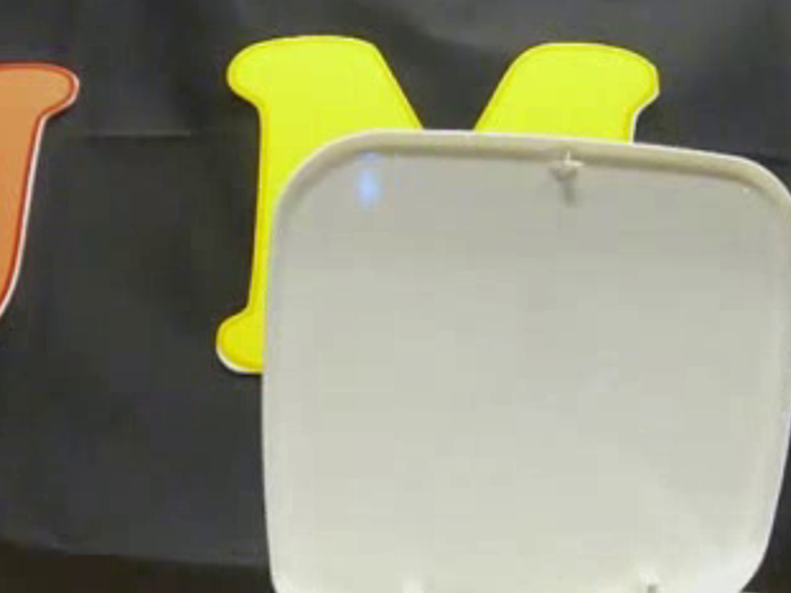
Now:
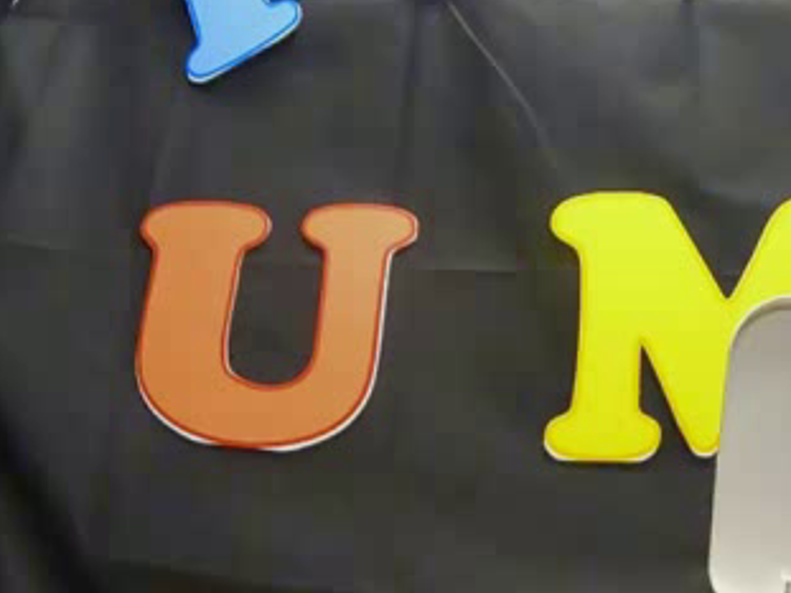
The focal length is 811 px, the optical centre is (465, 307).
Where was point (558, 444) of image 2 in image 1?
[230, 350]
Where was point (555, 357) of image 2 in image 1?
[230, 241]
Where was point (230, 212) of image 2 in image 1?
out of view
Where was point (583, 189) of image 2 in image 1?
[273, 34]
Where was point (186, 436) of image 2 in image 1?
out of view
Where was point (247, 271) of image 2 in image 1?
out of view
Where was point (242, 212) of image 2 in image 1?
out of view
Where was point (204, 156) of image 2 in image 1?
out of view
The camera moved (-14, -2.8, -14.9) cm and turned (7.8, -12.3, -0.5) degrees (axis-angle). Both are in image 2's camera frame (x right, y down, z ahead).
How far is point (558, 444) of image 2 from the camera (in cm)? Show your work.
Same point in image 1: (230, 350)
Lens distortion: too large to triangulate
Depth by eye ≈ 75.2 cm
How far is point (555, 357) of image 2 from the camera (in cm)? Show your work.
Same point in image 1: (230, 241)
Lens distortion: too large to triangulate
Depth by eye ≈ 77.4 cm
